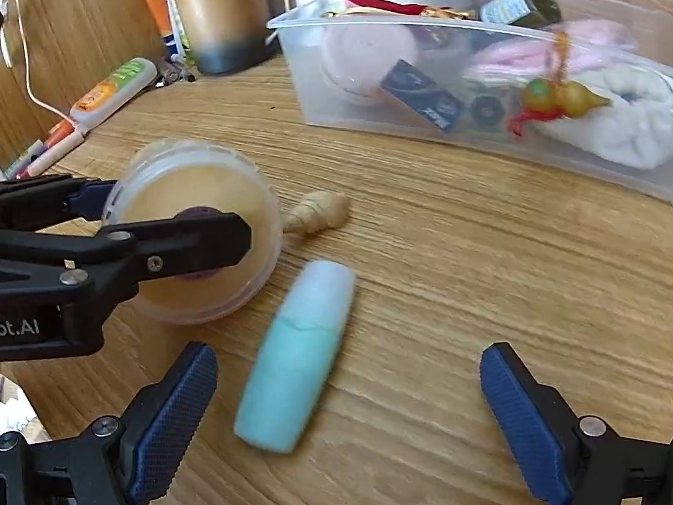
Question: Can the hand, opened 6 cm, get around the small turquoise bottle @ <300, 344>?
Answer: Yes

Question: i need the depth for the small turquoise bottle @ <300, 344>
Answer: 12.3 cm

